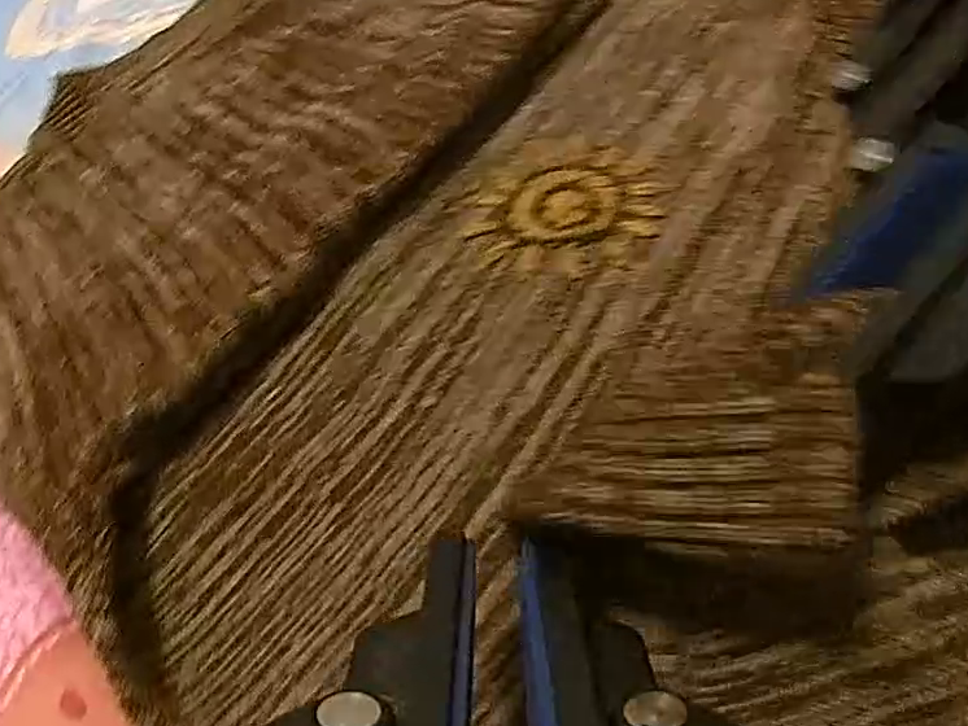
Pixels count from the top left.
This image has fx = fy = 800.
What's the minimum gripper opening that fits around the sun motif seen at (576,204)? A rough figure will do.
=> 5 cm
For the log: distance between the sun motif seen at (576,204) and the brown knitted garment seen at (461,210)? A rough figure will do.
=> 3 cm
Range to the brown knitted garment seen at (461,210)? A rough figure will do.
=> 21 cm
